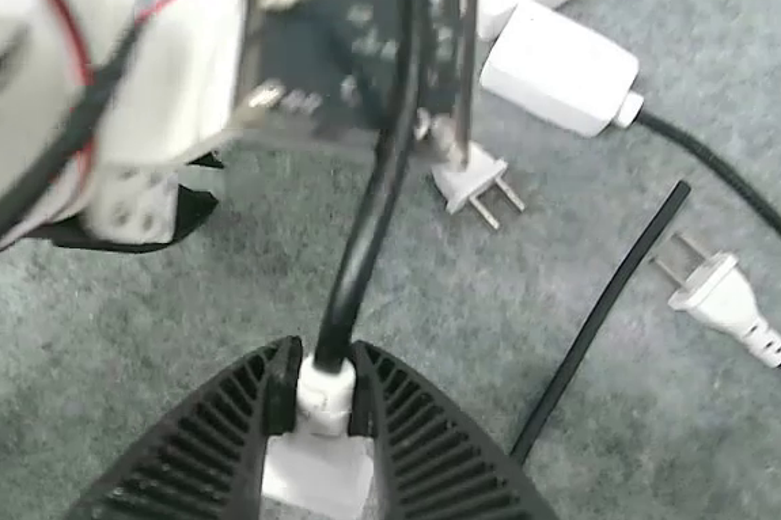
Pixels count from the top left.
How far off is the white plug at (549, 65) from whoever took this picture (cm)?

The depth is 21.8 centimetres.

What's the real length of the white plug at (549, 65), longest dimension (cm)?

Estimated 5.8 centimetres.

